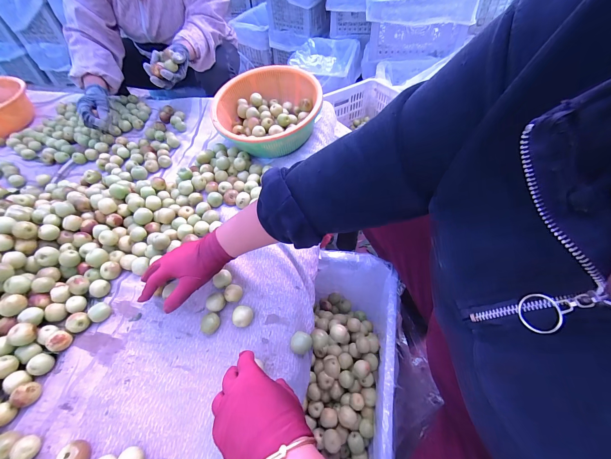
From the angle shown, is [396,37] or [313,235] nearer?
[313,235]

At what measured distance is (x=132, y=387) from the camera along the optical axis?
37.6 cm

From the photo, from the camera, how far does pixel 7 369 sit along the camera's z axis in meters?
0.388

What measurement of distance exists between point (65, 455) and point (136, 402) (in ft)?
0.259

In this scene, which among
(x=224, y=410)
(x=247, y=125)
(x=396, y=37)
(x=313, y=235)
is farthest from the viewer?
(x=396, y=37)

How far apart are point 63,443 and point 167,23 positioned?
40.36 inches

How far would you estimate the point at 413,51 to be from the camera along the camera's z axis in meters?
1.403

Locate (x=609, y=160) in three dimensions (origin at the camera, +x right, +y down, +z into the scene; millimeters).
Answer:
(143, -33, 127)

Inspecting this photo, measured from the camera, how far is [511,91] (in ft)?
0.552

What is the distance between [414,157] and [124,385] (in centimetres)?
47.0

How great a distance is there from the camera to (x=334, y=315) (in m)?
0.620

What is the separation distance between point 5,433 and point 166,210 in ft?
1.231

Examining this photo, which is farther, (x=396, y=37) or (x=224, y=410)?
(x=396, y=37)

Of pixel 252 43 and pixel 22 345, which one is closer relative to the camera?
pixel 22 345

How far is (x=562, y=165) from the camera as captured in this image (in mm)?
133

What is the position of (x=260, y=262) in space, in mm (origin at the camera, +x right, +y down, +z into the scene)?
(-80, 59, 478)

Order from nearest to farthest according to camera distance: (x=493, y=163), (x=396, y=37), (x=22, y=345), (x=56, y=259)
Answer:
(x=493, y=163) → (x=22, y=345) → (x=56, y=259) → (x=396, y=37)

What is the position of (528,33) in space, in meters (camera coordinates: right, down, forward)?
(0.135, -0.119, 0.164)

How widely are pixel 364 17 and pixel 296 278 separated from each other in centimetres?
183.9

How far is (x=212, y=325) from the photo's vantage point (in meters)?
0.409

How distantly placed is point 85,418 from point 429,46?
5.984 ft

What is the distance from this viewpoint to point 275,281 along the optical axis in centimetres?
45.2

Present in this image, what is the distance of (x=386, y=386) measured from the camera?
0.440 m
